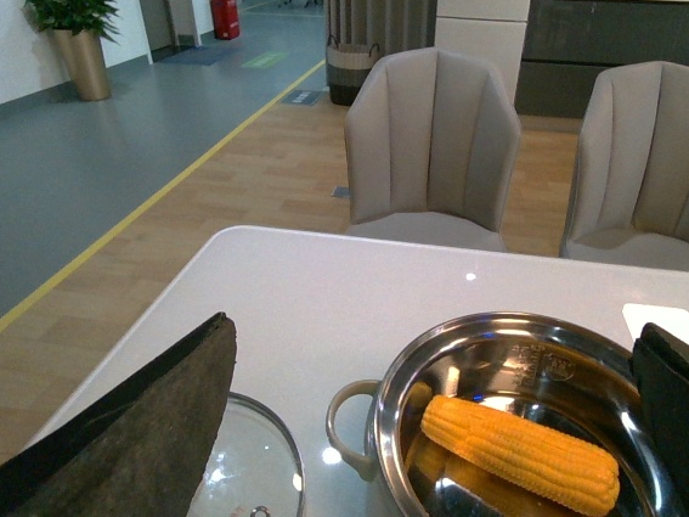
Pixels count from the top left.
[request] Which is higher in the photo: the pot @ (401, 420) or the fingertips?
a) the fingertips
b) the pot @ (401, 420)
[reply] a
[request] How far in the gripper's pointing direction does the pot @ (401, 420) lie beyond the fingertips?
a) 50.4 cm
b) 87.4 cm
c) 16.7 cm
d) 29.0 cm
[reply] c
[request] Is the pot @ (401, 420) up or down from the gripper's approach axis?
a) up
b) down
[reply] b
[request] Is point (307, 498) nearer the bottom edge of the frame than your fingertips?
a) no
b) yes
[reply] b
